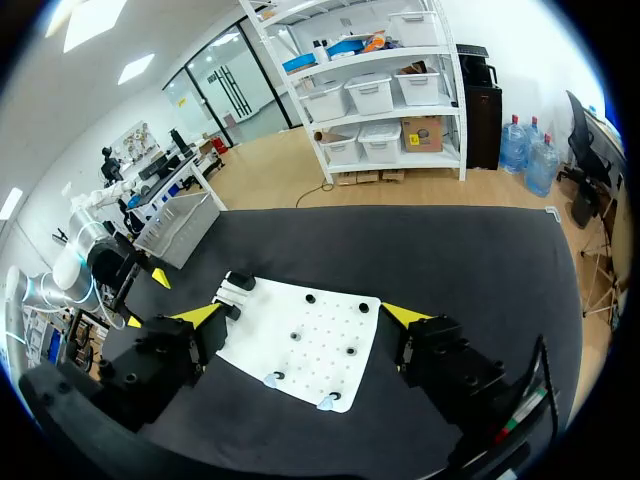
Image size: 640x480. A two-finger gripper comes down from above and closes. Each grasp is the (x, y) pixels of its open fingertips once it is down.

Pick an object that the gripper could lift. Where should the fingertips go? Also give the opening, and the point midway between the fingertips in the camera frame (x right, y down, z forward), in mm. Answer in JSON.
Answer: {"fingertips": [[236, 300], [252, 267]], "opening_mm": 70, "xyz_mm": [-112, 90, 359]}

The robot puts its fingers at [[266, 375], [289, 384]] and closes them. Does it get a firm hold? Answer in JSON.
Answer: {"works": true}

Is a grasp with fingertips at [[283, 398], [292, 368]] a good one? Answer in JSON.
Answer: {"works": false, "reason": "slips"}

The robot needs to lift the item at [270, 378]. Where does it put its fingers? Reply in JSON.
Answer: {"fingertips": [[272, 401], [282, 358]]}

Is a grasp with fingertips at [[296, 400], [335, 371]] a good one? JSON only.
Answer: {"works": false, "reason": "misses"}

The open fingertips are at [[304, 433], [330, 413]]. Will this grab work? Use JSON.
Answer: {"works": false, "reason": "finger_hits_object"}

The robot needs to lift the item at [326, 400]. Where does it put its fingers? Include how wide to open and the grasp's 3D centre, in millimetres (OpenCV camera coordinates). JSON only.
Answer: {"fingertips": [[321, 416], [339, 384]], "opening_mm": 48, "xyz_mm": [27, 196, 189]}

